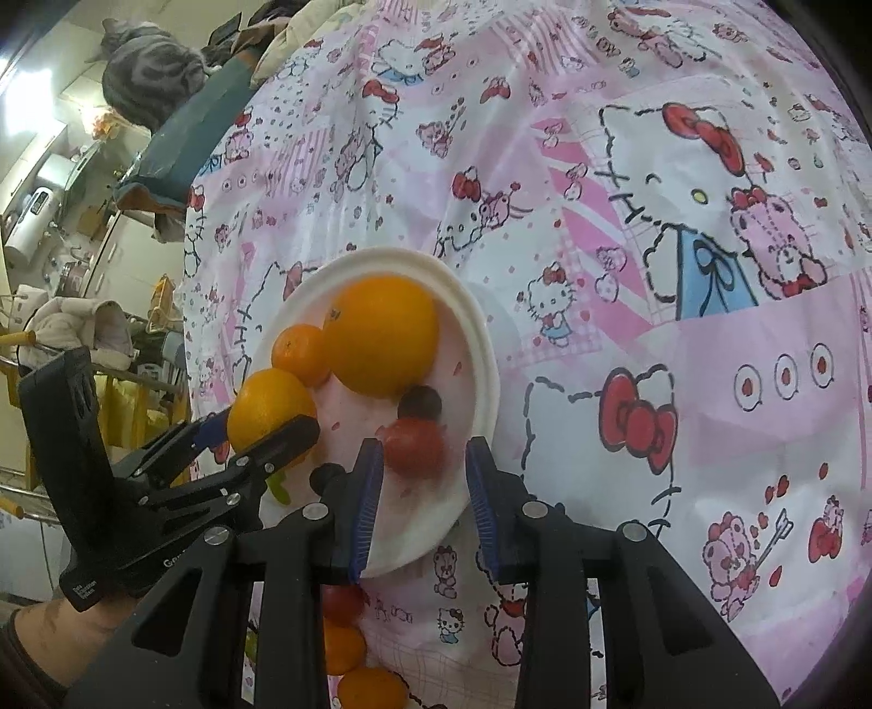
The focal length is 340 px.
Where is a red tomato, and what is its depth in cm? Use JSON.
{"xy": [413, 442], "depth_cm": 15.5}
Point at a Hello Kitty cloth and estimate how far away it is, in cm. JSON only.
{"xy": [646, 183], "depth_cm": 11.8}
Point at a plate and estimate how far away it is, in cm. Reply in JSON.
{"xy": [416, 510], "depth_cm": 16.1}
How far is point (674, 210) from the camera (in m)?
0.11
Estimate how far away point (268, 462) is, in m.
0.14
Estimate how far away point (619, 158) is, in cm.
12.9
